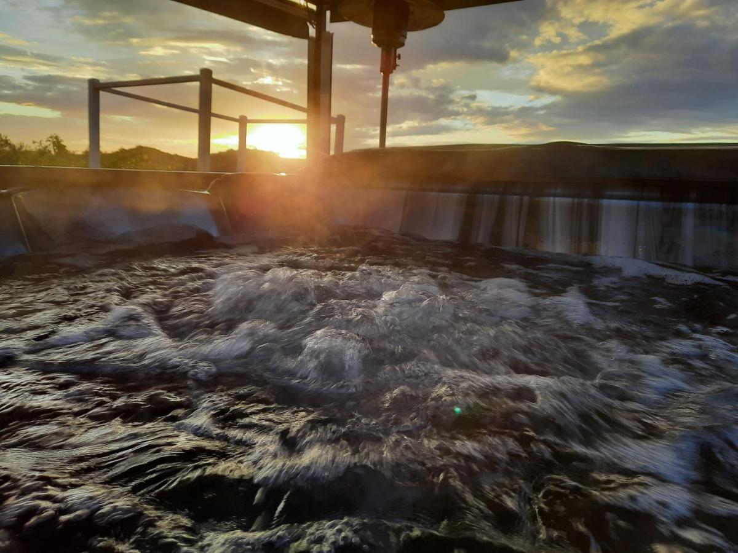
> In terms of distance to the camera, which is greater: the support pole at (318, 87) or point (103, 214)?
support pole at (318, 87)
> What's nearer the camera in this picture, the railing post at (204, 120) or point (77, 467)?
point (77, 467)
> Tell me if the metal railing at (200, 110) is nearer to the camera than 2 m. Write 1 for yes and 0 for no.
0
